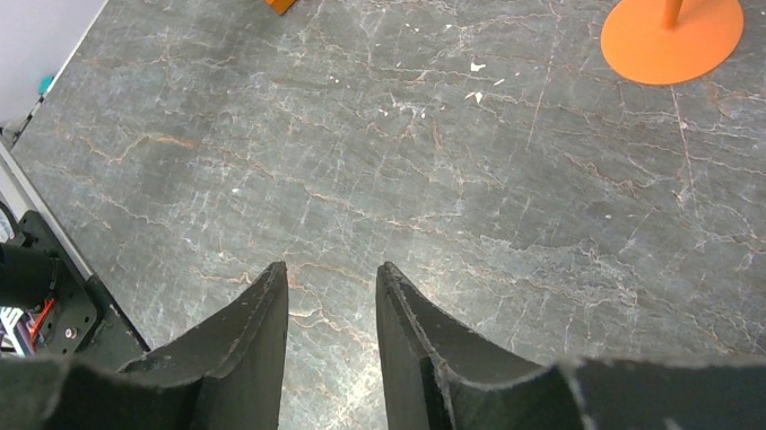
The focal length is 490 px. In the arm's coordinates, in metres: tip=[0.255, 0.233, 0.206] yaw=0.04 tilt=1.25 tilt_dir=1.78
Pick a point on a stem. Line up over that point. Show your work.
Stem: pixel (672, 19)
Going straight down, the gripper lands at: (470, 329)
Gap right in the image ≈ 0.141 m
Gap up in the image ≈ 0.177 m
Image right, in the arm's axes = (cos(yaw), sin(yaw)) = (cos(0.04), sin(0.04)) = (0.999, 0.040)
Image up, in the arm's axes = (-sin(yaw), cos(yaw)) = (-0.040, 0.999)
Move = gap right × image right + gap up × image up = 0.141 × (0.999, 0.040) + 0.177 × (-0.040, 0.999) = (0.134, 0.182) m
New position = tip + move = (0.255, 0.233) + (0.134, 0.182) = (0.389, 0.415) m
Length of the move = √(0.134² + 0.182²) = 0.226 m
Lined up before moving (within 0.02 m)? 0.226 ≥ 0.02, so no
